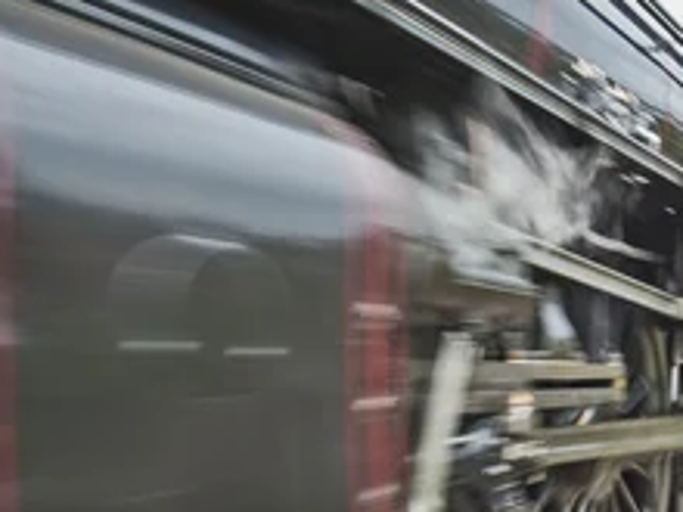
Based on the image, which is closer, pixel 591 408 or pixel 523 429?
pixel 523 429

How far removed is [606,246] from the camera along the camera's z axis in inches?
127

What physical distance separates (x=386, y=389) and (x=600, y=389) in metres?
1.66

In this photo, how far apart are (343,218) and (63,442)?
599mm

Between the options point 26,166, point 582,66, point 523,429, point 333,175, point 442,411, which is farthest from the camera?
point 582,66

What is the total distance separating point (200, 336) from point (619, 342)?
255 cm

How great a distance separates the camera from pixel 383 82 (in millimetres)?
2204

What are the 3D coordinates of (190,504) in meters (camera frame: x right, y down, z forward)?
(-0.19, 0.33, 1.26)

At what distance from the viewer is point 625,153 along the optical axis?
9.66 feet

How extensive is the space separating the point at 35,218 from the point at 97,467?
0.29 m

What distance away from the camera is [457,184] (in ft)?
7.84

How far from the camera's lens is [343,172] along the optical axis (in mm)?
1584

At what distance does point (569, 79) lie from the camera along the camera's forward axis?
3120 mm

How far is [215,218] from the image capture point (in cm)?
133

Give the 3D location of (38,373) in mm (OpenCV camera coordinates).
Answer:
(-328, 135, 1109)

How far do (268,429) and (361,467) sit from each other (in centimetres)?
24

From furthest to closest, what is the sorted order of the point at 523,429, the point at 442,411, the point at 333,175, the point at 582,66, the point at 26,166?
the point at 582,66 → the point at 523,429 → the point at 442,411 → the point at 333,175 → the point at 26,166

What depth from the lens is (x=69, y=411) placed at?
3.72 feet

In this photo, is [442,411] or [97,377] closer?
[97,377]

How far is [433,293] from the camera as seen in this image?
205 centimetres

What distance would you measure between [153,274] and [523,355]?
5.36 ft

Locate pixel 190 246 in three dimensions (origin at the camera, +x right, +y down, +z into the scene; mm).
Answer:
(-189, -8, 1295)
